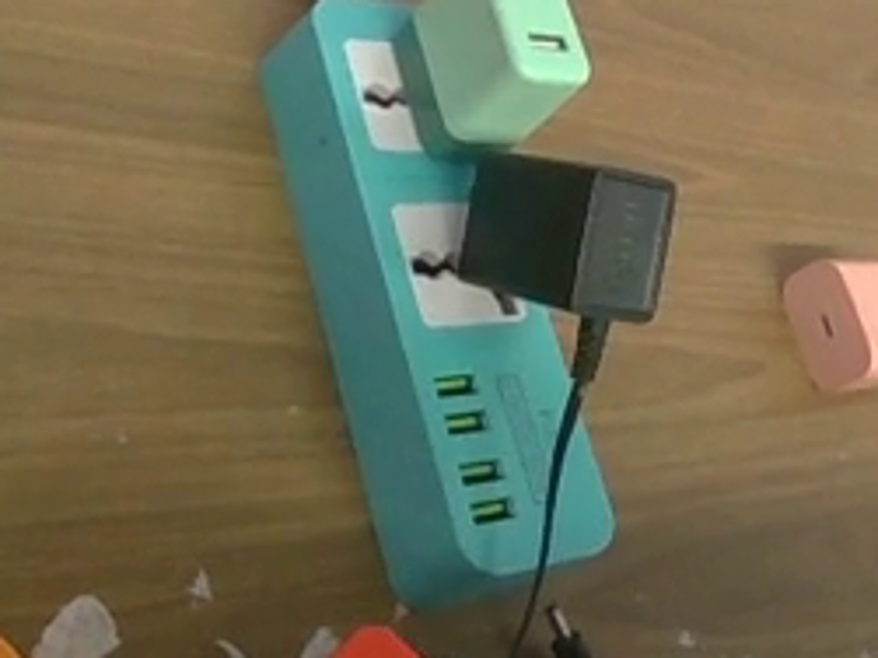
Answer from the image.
In this image, the depth of the green adapter at (501,57) is roughly 33.9 cm.
The real-world width of the plug at (561,232) is close to 3.3 cm.
From the teal power strip at (452,372) to the green adapter at (501,57) it is 7.8 cm.
